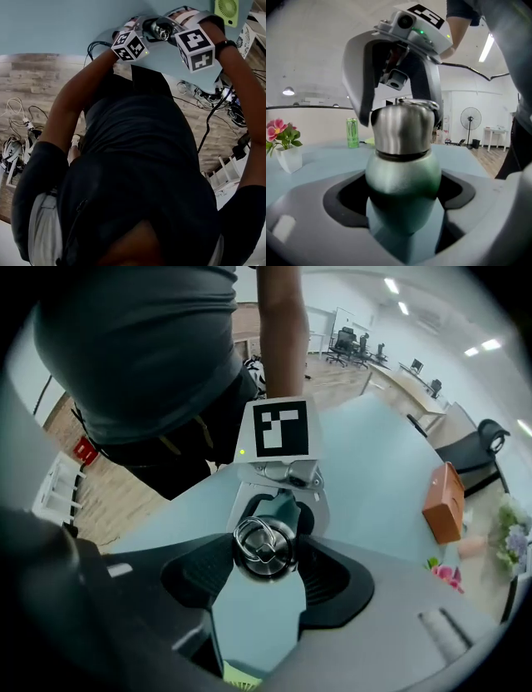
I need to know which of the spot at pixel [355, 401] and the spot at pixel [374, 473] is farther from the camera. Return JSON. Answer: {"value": "spot at pixel [355, 401]"}
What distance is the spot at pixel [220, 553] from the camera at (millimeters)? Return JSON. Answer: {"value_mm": 73}
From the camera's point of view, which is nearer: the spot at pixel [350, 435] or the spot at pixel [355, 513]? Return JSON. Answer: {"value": "spot at pixel [355, 513]"}
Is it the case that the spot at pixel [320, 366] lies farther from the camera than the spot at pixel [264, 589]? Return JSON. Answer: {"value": true}
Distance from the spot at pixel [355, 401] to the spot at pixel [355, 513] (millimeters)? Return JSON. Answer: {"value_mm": 471}
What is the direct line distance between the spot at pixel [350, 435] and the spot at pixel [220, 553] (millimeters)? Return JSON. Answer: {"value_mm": 415}
